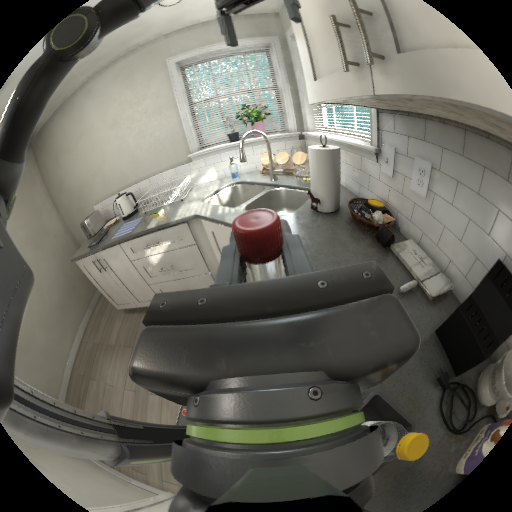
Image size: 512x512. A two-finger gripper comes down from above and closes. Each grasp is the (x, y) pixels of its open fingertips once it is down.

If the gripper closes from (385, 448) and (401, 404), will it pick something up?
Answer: No

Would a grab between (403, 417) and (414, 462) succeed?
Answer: Yes

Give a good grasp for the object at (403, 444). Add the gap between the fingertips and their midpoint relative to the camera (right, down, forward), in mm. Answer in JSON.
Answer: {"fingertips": [[391, 466], [411, 423]], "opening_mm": 54, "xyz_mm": [154, 198, 70]}

